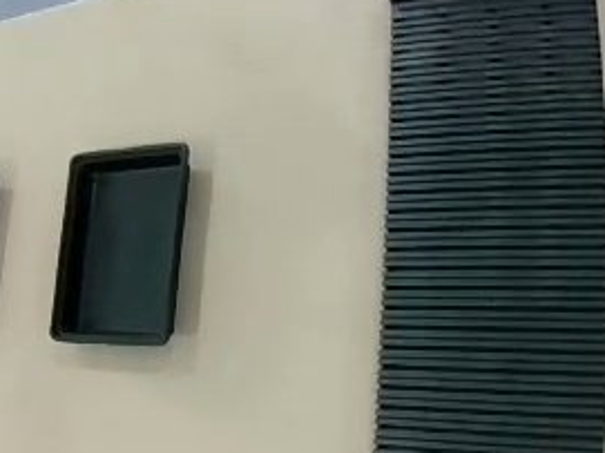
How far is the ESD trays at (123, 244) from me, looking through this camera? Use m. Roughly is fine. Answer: Roughly 0.77 metres
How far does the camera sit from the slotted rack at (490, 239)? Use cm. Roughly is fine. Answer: Roughly 60 centimetres
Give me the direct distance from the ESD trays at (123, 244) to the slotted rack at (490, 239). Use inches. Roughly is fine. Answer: Roughly 14 inches
